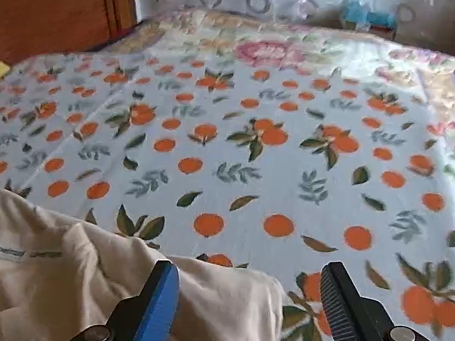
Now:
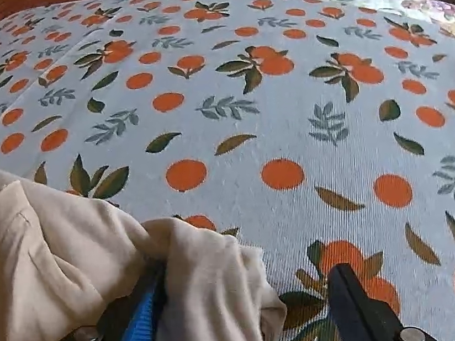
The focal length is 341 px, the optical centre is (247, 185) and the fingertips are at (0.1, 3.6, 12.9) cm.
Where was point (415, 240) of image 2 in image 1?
[372, 273]
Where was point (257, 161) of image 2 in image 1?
[260, 216]
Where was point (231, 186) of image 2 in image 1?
[242, 233]
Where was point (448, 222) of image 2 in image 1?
[398, 260]
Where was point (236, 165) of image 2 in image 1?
[245, 218]
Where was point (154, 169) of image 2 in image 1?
[184, 219]
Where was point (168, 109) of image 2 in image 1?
[191, 172]
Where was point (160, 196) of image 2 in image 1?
[191, 239]
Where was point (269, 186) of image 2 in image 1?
[269, 234]
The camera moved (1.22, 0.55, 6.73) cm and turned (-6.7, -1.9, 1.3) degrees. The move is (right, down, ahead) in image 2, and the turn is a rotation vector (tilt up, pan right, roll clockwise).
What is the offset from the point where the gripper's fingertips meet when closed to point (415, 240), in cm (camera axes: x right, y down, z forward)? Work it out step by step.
Match in image 1: (372, 273)
Lens distortion: too large to triangulate
Estimated depth: about 14.1 cm
Right of the camera: about 7.7 cm
Down from the camera: about 2.5 cm
Offset = (right, down, depth) - fingertips = (7.7, 2.5, 14.1) - (0.1, 3.6, 12.9) = (7.6, -1.1, 1.2) cm
Between the fingers? no
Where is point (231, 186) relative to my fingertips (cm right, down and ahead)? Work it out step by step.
Match in image 1: (242, 233)
Lens distortion: small
Without the rotation = (242, 233) rotated by (6.7, 1.9, -1.3) degrees = (254, 193)
Parallax in x = 254 - 231 = 23 px
Pixels from centre = 254 - 247 = 7 px
Depth = (focal length * move right - pixels from centre * move ahead) / parallax = (341 * 1.22 - 7 * 6.73) / 23 = (416.02 - 47.11) / 23 = 368.91 / 23 = 16.0 cm
Right of the camera = (x - centre x) * depth / focal length = (231 - 247) * 16.0 / 341 = -0.8 cm
Down from the camera = (y - centre y) * depth / focal length = (186 - 185) * 16.0 / 341 = 0.0 cm
Offset = (right, down, depth) - fingertips = (-0.8, 0.0, 16.0) - (0.1, 3.6, 12.9) = (-0.9, -3.6, 3.1) cm
Between the fingers? no
